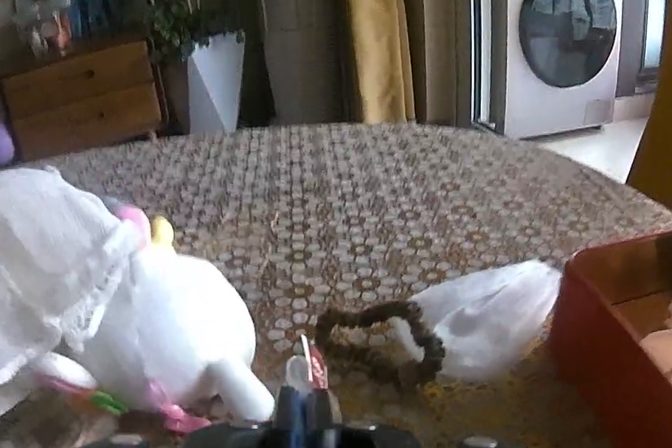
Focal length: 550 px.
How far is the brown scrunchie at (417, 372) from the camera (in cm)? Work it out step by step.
Real size ≈ 4.5 cm
Edge pixels: (375, 305), (384, 381)
Apparent size = sqrt((384 - 375)^2 + (381 - 305)^2) = 77 px
Distance from the camera = focal length * real size / apparent size = 550 * 4.5 / 77 = 32.1 cm
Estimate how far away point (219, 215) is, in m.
0.51
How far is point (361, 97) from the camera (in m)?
1.62
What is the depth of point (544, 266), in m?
0.35
